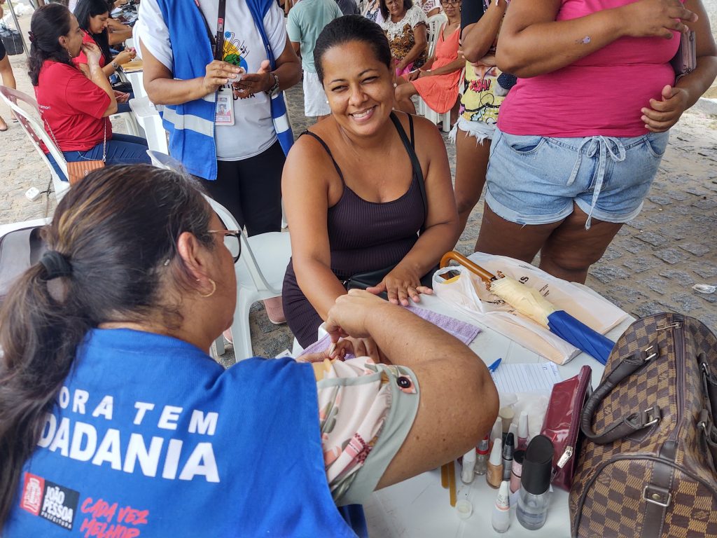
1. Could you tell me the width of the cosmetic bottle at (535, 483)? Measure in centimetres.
3.7 centimetres
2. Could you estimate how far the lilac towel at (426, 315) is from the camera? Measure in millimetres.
1291 millimetres
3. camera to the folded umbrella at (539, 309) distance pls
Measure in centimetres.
121.3 centimetres
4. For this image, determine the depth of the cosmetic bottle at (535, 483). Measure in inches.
36.4 inches
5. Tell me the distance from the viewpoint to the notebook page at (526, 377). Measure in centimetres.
113.6 centimetres
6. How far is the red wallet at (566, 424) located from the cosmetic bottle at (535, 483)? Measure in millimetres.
123 millimetres
